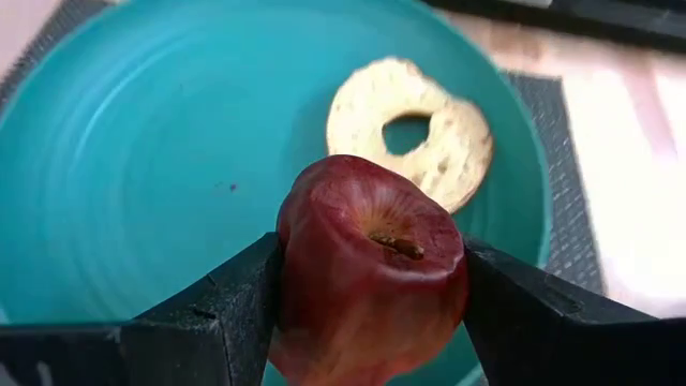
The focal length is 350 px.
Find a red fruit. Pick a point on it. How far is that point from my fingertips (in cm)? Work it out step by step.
Where the fingertips would meet: pixel (375, 249), depth ≈ 10.9 cm
Red fruit: pixel (375, 277), depth ≈ 7.5 cm
Ahead = object depth − fingertip depth = 7.5 − 10.9 = -3.4 cm
Right of the fingertips ≈ -0.3 cm
Down from the fingertips ≈ 0.0 cm
Total distance = √(ahead² + right² + down²) = √((-3.4)² + (-0.3)² + 0.0²) = 3.4 cm
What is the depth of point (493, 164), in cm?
18.8
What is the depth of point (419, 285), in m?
0.077
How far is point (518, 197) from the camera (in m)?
0.171
